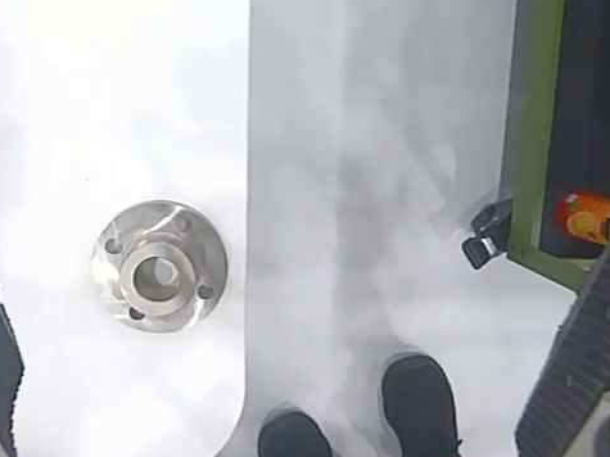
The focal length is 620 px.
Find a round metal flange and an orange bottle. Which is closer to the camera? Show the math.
Round metal flange: pixel (158, 265), depth ≈ 24.8 cm
Orange bottle: pixel (587, 218), depth ≈ 74.7 cm
Comparison: 24.8 < 74.7
Answer: round metal flange
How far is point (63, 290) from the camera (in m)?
0.260
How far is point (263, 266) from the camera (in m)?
0.869
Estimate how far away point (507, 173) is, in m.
0.894
